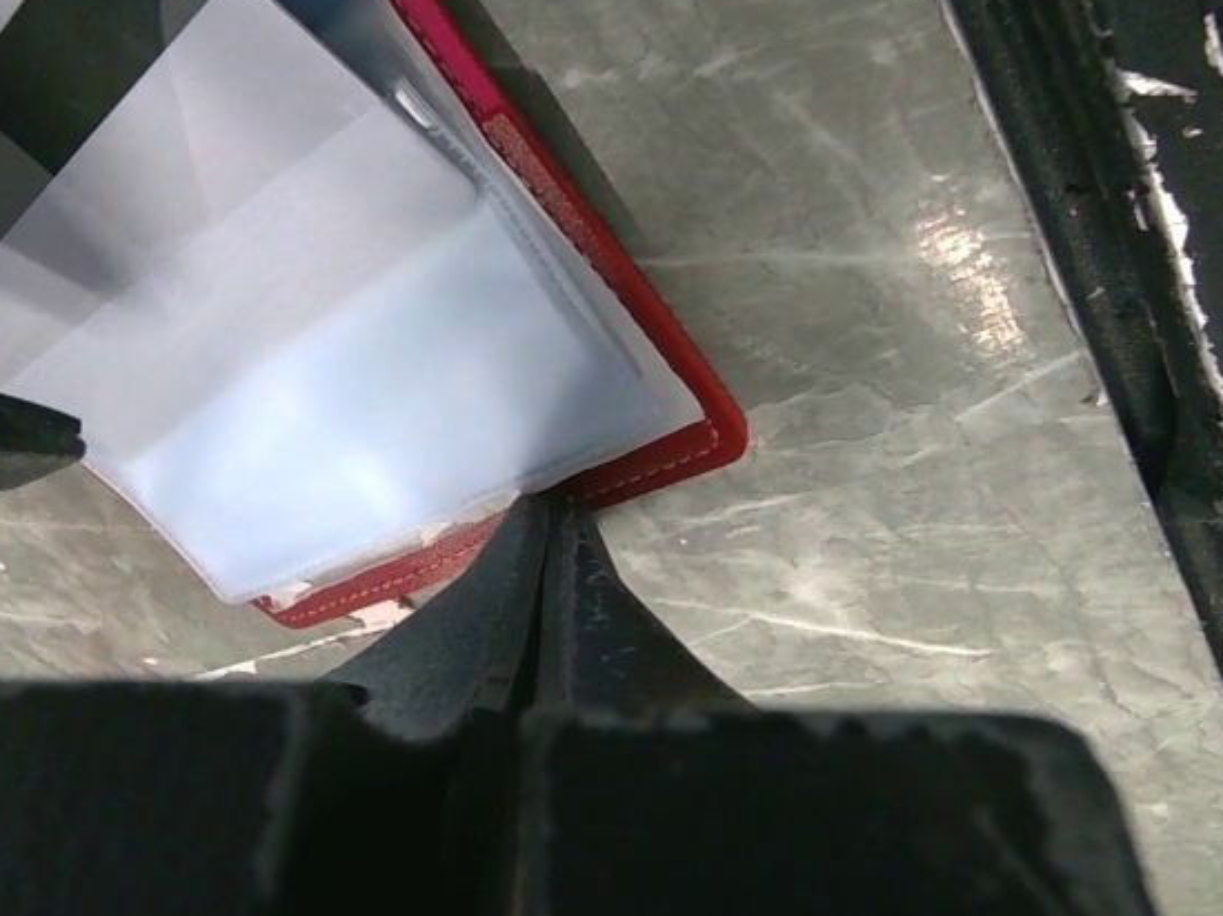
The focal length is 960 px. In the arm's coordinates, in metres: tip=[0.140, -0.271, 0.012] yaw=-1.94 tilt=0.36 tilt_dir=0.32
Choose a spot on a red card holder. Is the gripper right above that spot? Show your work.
Red card holder: at (706, 443)
Spot straight below the gripper: (563, 500)
Offset right in the image: about 0.022 m
Offset up in the image: about 0.017 m
Image right, in the arm's axes = (cos(yaw), sin(yaw)) = (cos(-1.94), sin(-1.94)) = (-0.361, -0.933)
Image up, in the arm's axes = (-sin(yaw), cos(yaw)) = (0.933, -0.361)
Move = offset right * image right + offset up * image up = 0.022 * (-0.361, -0.933) + 0.017 * (0.933, -0.361) = (0.008, -0.027) m
Goal = tip + move = (0.140, -0.271) + (0.008, -0.027) = (0.148, -0.298) m
Distance to move = sqrt(0.008^2 + (-0.027)^2) = 0.028 m
Lined up (within 0.02 m)? 0.028 >= 0.02, so no
